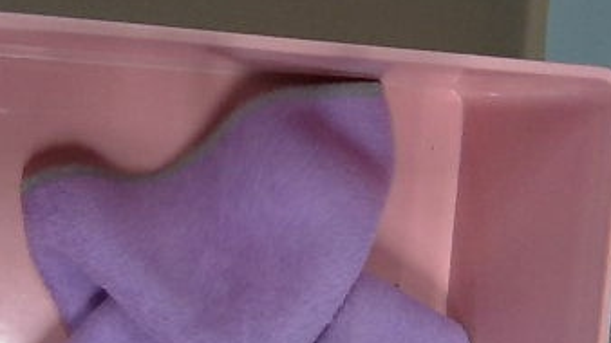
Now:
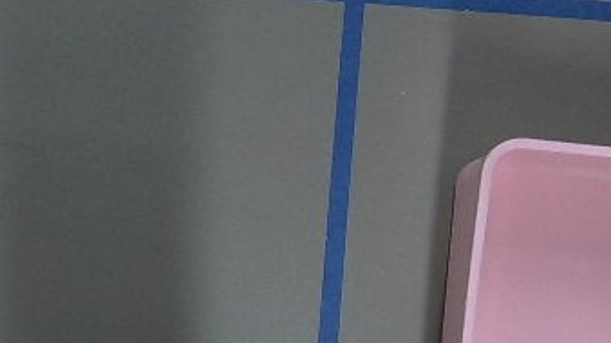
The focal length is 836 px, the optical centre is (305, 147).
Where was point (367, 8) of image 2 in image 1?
out of view
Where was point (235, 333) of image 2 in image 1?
out of view
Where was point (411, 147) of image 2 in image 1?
out of view
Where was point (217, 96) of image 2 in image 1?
out of view
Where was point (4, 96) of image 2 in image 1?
out of view
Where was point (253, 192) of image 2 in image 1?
out of view
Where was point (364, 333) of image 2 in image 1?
out of view
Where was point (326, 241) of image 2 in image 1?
out of view
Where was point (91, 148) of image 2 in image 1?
out of view
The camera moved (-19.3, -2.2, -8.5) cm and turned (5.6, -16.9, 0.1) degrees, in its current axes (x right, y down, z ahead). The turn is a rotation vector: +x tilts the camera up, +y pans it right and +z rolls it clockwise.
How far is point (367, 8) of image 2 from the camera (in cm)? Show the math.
Same point in image 1: out of view, so can't triangulate
Estimated depth ~ 42.2 cm
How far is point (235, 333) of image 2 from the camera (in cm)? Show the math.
Same point in image 1: out of view, so can't triangulate
Estimated depth ~ 42.1 cm
